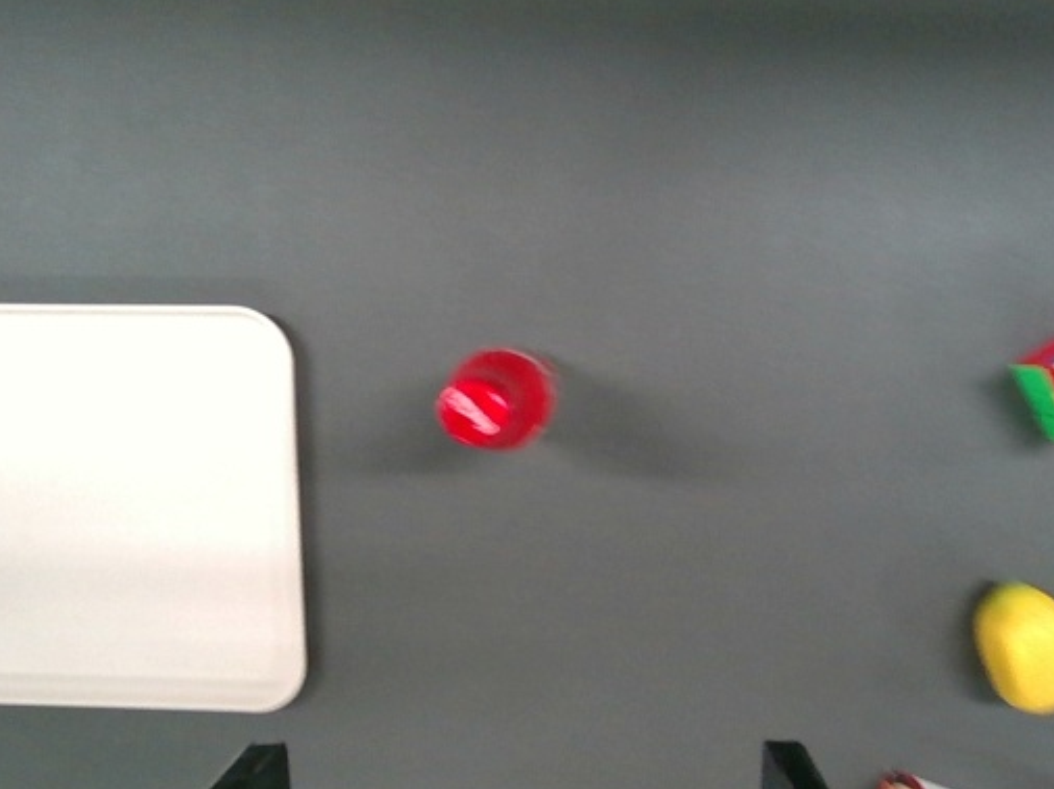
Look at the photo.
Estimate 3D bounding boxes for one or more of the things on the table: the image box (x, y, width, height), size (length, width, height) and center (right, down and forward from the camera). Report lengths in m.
red bottle: [435, 350, 121, 102], [0.044, 0.040, 0.185], [-0.007, -0.002, 0.420] m

